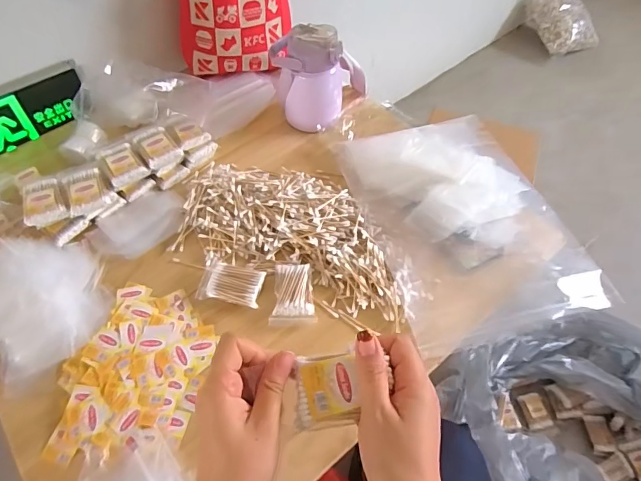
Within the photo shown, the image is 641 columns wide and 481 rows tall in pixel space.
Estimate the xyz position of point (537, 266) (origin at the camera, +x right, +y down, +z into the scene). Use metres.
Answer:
(0.290, 0.034, 0.614)

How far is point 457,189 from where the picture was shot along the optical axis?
68.2 cm

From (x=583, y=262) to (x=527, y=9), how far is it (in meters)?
1.625

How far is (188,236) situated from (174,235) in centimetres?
2.3

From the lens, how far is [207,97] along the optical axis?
2.634ft

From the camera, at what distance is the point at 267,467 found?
31.3 cm

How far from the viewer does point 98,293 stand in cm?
61.8

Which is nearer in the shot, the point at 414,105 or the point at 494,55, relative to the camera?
the point at 414,105

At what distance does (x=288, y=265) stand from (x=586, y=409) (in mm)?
801

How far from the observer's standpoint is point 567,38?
1774 mm

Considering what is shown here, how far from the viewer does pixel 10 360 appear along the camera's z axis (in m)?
0.561

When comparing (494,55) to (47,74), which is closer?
(47,74)

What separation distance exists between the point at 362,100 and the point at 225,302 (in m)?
0.468

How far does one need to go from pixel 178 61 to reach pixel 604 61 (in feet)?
5.894

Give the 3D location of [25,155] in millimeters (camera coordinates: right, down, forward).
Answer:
(-547, -158, 786)

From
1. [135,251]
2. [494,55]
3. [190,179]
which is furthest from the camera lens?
[494,55]

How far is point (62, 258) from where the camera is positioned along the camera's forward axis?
63.2 cm

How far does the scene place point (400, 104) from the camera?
152.8 centimetres

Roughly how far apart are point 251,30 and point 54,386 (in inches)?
26.25

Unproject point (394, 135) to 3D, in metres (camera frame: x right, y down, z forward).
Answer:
(0.125, -0.182, 0.765)

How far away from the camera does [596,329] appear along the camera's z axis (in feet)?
3.527

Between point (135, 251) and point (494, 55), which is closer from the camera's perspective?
point (135, 251)

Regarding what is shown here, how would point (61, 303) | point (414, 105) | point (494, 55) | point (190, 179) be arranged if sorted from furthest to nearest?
point (494, 55) → point (414, 105) → point (190, 179) → point (61, 303)
